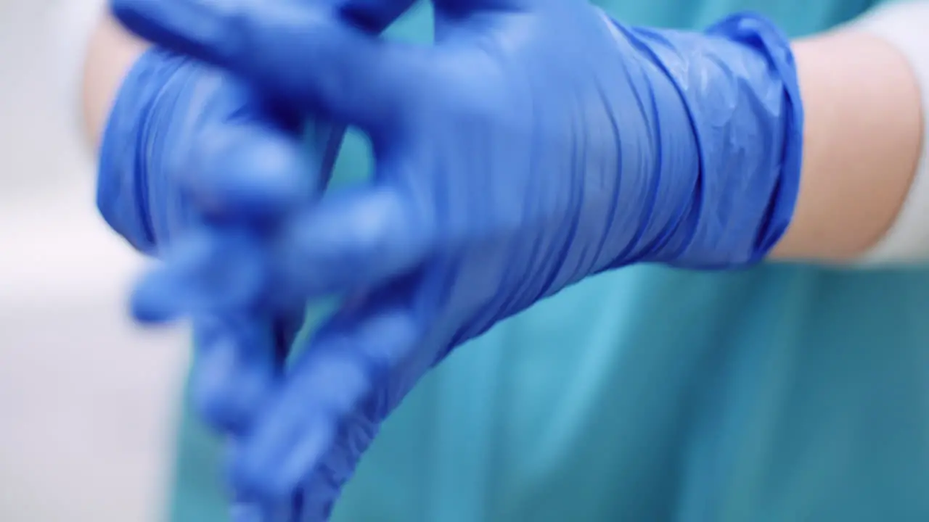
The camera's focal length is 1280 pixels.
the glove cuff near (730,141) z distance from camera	37.5 cm.
